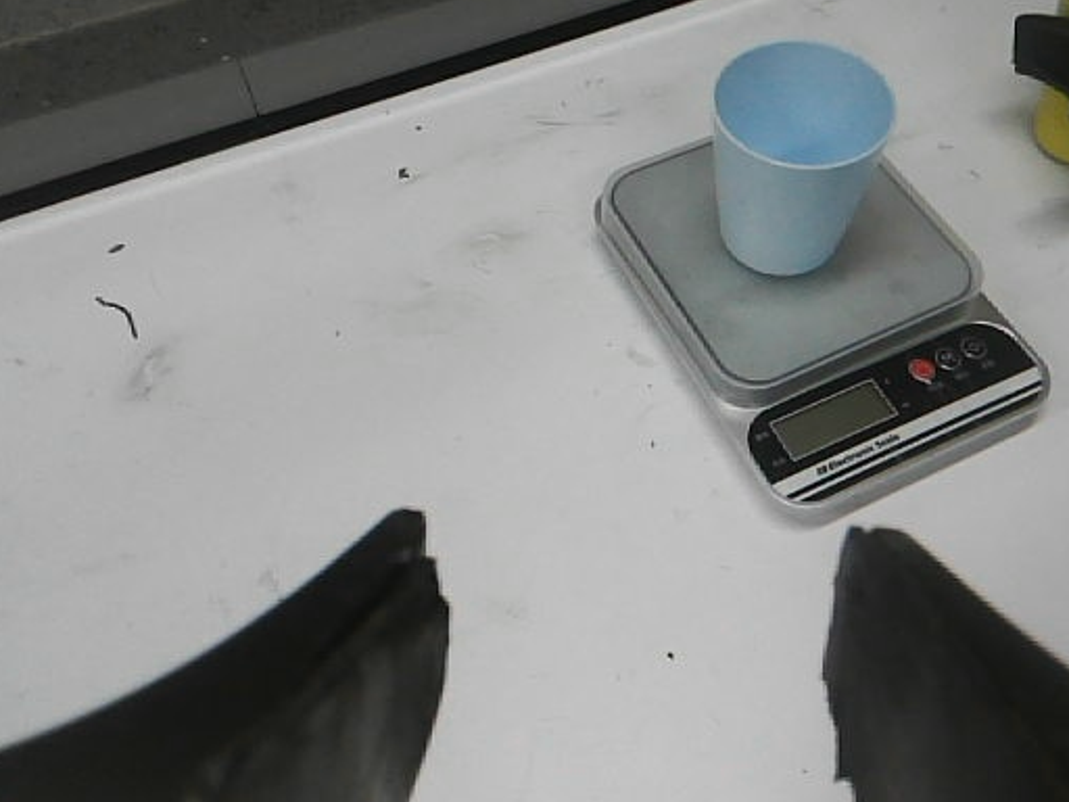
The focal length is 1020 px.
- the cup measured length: 3.9 inches
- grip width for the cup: 2.6 inches
